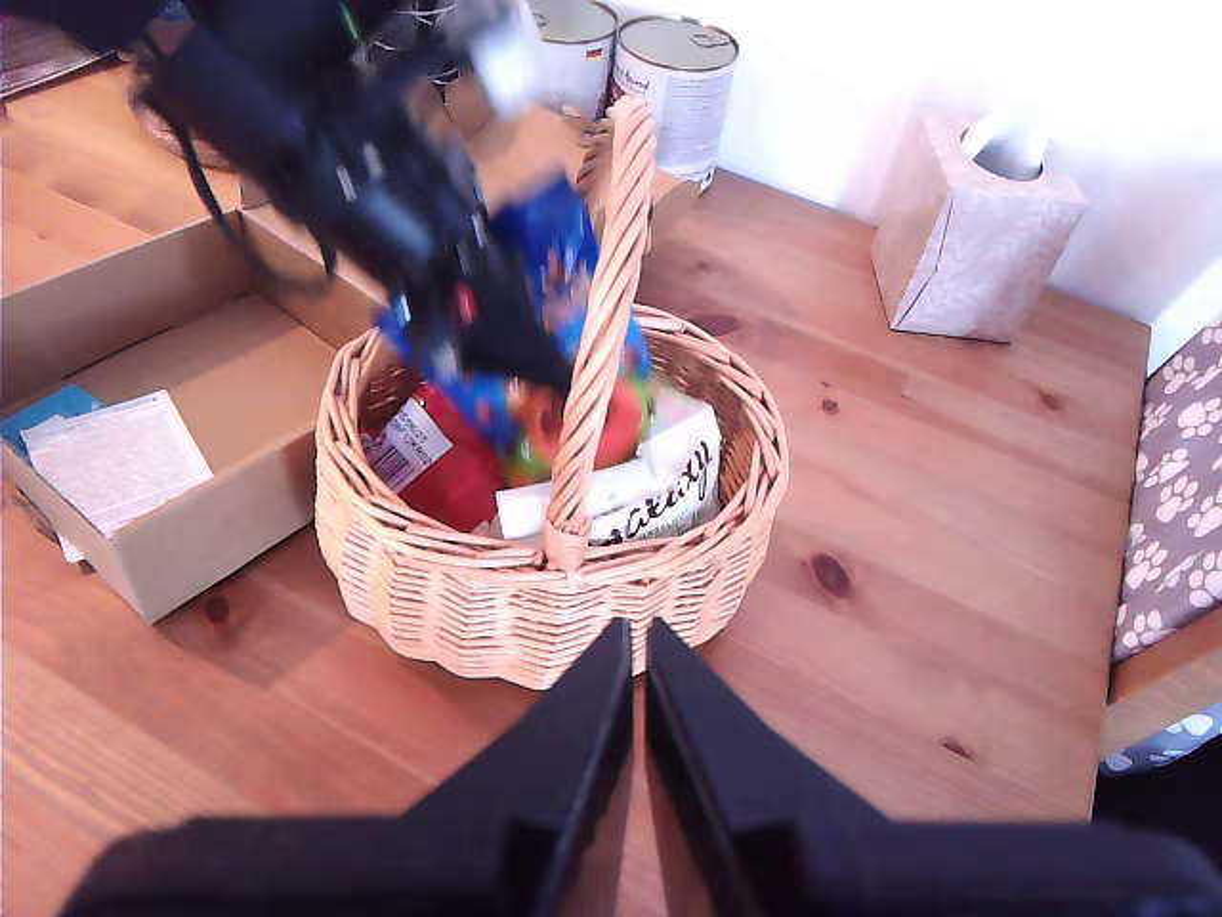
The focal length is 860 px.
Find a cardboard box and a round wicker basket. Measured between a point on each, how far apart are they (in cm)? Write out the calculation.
Cardboard box: at (969, 243), depth ≈ 61.4 cm
Round wicker basket: at (482, 606), depth ≈ 35.1 cm
Offset across the image ≈ 37.0 cm
Depth offset = 61.4 - 35.1 = 26.3 cm
Straight-line distance = √(offset across the image² + depth offset²) = √(37.0² + 26.3²) = 45.4 cm
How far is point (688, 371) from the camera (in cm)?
45.5
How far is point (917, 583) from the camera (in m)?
0.508
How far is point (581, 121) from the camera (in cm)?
71.2
